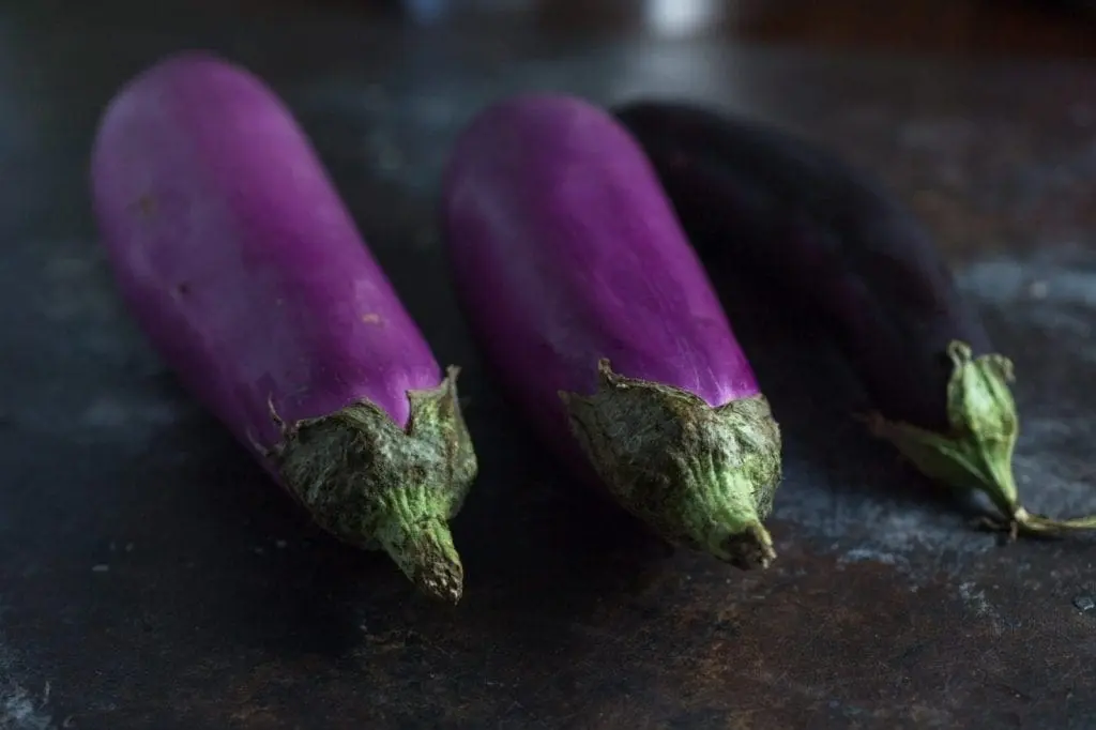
What's the 3D distance the purple vegetable near <279, 310> to the green calyx near <386, 482> (centimetres)? No need to be exact. Number only.
=> 5
So which is further, pixel <1071, 431> or the green calyx near <386, 482>?
=> pixel <1071, 431>
Which is farther out, the purple vegetable near <279, 310> or pixel <151, 132>?
=> pixel <151, 132>
Give me the range from the camera to pixel <75, 397>. Report lengths in centimetres. No need to be exact. Number only.
=> 44
Let me check the distance from pixel <1071, 431> to pixel <151, 132>. Report lengths in centimetres. No need to be exact. Number only.
=> 26
